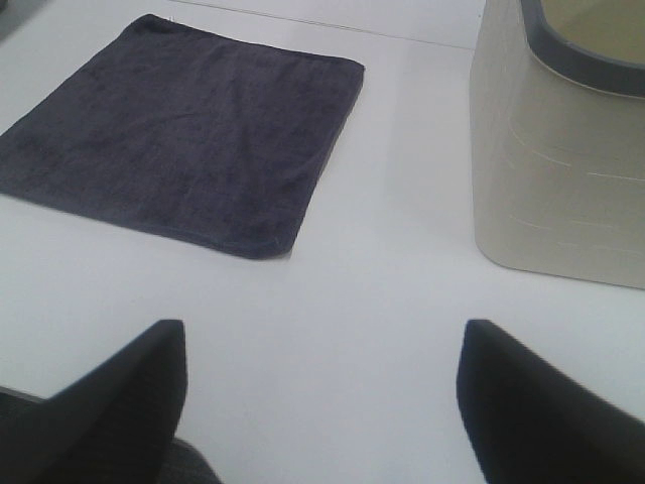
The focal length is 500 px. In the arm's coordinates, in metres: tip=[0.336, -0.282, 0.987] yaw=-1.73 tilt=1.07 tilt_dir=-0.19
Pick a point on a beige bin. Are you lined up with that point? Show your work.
Beige bin: at (558, 71)
Going straight down, the gripper lands: below the picture
Error right in the picture ≈ 0.146 m
Error up in the picture ≈ 0.207 m
Picture right, in the arm's axes = (cos(yaw), sin(yaw)) = (cos(-1.73), sin(-1.73)) = (-0.159, -0.987)
Picture up, in the arm's axes = (-sin(yaw), cos(yaw)) = (0.987, -0.159)
Move = error right × picture right + error up × picture up = 0.146 × (-0.159, -0.987) + 0.207 × (0.987, -0.159) = (0.181, -0.177) m
New position = tip + move = (0.336, -0.282) + (0.181, -0.177) = (0.517, -0.459) m
Distance to move = √(0.181² + (-0.177)²) = 0.253 m
Lined up (within 0.02 m)? 0.253 ≥ 0.02, so no
